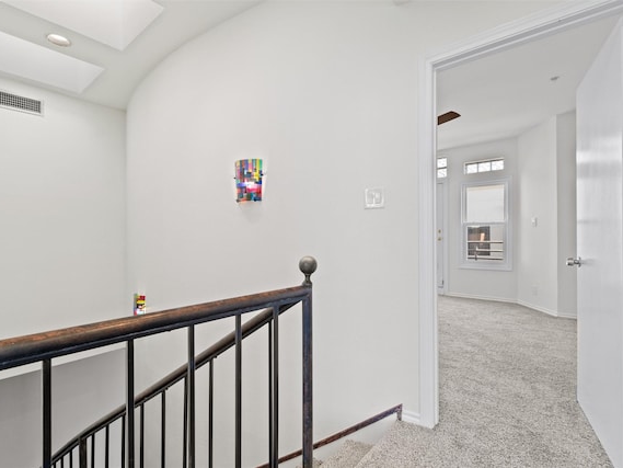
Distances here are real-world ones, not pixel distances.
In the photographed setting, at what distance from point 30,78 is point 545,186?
6231mm

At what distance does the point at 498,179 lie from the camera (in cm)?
541

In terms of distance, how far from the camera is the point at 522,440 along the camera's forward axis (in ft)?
5.51

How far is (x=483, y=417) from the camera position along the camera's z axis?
188cm

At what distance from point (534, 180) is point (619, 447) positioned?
4225 millimetres

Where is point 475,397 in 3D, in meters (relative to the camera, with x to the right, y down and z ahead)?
(1.02, 1.02, 2.13)

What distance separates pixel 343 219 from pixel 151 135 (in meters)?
2.62

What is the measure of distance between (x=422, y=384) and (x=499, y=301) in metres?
4.30

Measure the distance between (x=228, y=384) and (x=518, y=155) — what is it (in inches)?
204

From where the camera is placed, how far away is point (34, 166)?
3.51 metres

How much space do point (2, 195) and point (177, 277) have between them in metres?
1.99

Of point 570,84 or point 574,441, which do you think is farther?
point 570,84

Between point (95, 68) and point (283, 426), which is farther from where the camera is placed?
point (95, 68)

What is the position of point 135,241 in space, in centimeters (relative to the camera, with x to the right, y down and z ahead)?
(-206, 9, 389)

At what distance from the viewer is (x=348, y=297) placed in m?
2.02

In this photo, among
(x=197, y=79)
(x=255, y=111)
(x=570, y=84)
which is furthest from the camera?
(x=570, y=84)

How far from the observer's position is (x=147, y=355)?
3574mm

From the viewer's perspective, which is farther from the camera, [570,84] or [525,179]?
[525,179]

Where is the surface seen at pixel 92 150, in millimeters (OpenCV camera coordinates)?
(-2600, -986, 3947)

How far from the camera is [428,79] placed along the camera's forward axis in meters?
1.76

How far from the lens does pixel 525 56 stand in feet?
9.75

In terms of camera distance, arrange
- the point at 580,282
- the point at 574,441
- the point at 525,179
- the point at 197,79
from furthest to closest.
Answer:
1. the point at 525,179
2. the point at 197,79
3. the point at 580,282
4. the point at 574,441

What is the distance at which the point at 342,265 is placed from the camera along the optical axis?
2050 millimetres
